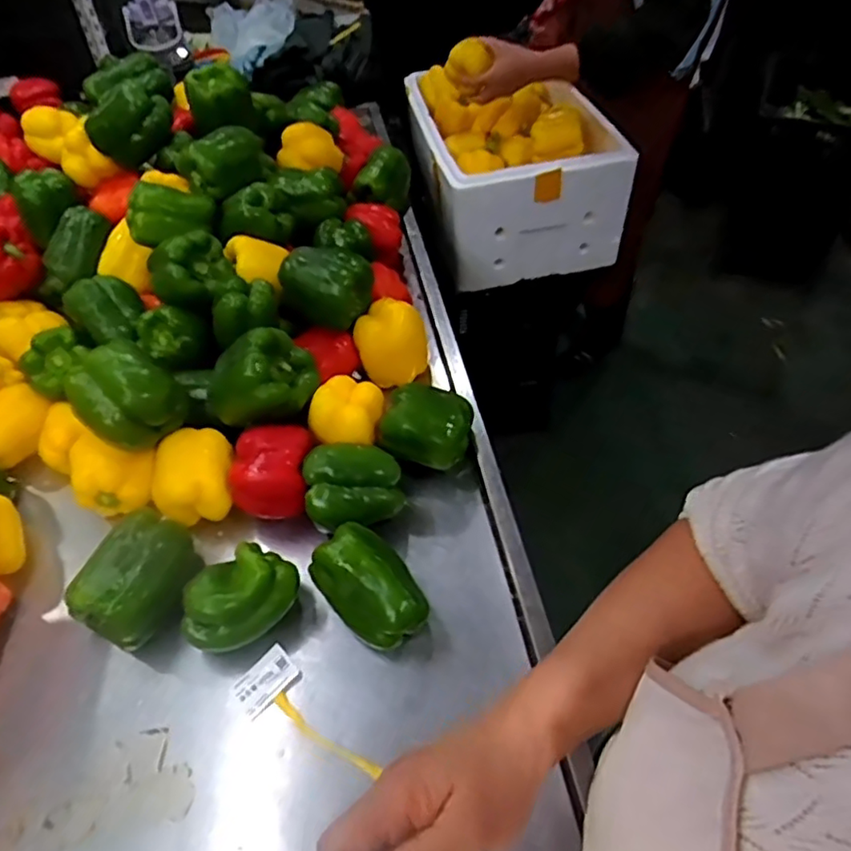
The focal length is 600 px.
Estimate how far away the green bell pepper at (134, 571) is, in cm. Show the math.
Endpoints: (180, 525), (98, 634)
Actual size ≈ 14.0 cm
Size in pixels = sqrt((180 - 98)^2 + (634 - 525)^2) = 136 px
Distance = focal length * actual size / size in pixels = 600 * 14.0 / 136 = 61.8 cm
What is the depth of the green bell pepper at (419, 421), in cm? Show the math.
Endpoints: (383, 413), (469, 441)
Actual size ≈ 10.6 cm
Size in pixels = sqrt((469 - 383)^2 + (441 - 413)^2) = 90 px
Distance = focal length * actual size / size in pixels = 600 * 10.6 / 90 = 70.7 cm
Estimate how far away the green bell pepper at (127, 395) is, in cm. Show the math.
Endpoints: (83, 354), (173, 431)
Actual size ≈ 12.9 cm
Size in pixels = sqrt((173 - 83)^2 + (431 - 354)^2) = 118 px
Distance = focal length * actual size / size in pixels = 600 * 12.9 / 118 = 65.6 cm
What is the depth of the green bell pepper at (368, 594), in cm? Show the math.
Endpoints: (328, 538), (411, 637)
Actual size ≈ 12.6 cm
Size in pixels = sqrt((411 - 328)^2 + (637 - 538)^2) = 129 px
Distance = focal length * actual size / size in pixels = 600 * 12.6 / 129 = 58.6 cm
